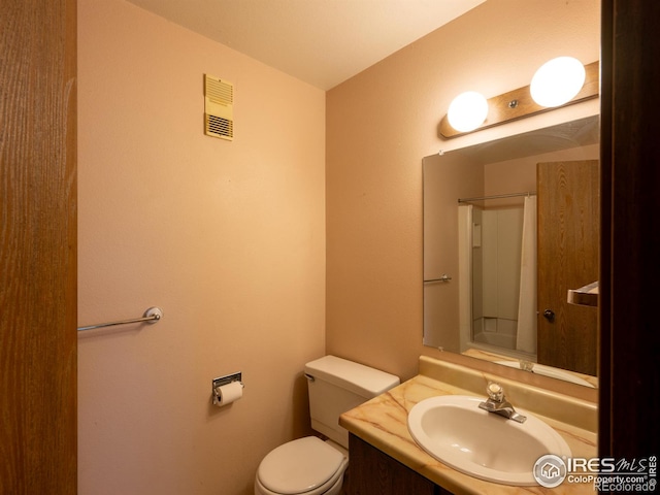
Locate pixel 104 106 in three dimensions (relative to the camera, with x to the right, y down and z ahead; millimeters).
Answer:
(-883, -552, 1166)

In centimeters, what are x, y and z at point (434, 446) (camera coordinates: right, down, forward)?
(31, 60, 90)

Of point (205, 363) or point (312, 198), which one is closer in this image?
point (205, 363)

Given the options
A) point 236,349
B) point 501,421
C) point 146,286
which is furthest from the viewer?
point 236,349

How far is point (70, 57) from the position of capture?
0.58 metres

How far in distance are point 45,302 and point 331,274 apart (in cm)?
145

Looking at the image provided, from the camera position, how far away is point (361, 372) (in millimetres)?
1573

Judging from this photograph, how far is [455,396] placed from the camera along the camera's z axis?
1190mm

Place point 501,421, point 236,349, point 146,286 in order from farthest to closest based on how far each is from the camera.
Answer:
point 236,349 → point 146,286 → point 501,421

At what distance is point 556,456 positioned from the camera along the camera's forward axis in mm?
868

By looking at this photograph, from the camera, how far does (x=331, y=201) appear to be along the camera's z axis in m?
1.88

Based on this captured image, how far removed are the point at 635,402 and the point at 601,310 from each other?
89 millimetres

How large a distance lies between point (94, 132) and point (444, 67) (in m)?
1.48

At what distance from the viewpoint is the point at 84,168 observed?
1.12 meters

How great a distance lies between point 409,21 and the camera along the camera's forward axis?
4.32 ft

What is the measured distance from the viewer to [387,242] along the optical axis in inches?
62.3

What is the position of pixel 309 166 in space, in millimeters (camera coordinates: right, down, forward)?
(-124, -501, 1841)

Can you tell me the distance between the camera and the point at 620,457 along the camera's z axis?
30 centimetres

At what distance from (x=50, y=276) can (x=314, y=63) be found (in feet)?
5.12

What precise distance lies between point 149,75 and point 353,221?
118 cm

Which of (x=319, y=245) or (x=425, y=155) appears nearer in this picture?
(x=425, y=155)

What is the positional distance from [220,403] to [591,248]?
1620 millimetres

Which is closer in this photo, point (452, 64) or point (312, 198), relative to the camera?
point (452, 64)
